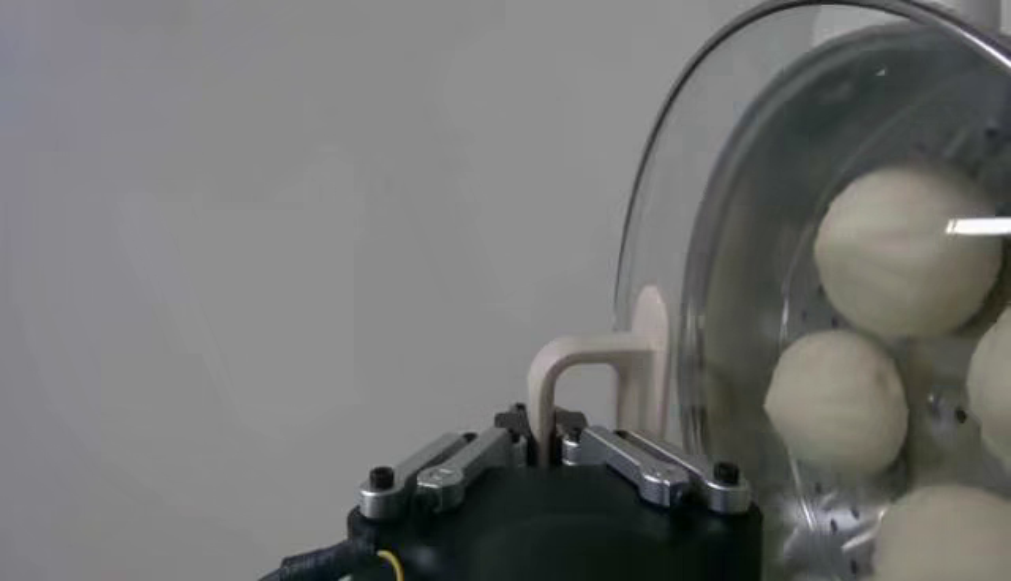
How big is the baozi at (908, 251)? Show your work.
Real span ≈ 7.6 cm
Endpoints: (908, 168), (908, 337)
Span in the image = 337 - 168 = 169 px
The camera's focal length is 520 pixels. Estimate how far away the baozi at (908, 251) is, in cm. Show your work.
Depth = focal length · real span / span in the image = 520 · 7.6 / 169 = 23.4 cm
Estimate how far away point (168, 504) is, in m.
0.54
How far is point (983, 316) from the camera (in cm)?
22.3
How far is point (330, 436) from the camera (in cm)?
53.2
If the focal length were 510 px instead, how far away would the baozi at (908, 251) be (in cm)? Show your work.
Depth = focal length · real span / span in the image = 510 · 7.6 / 169 = 22.9 cm
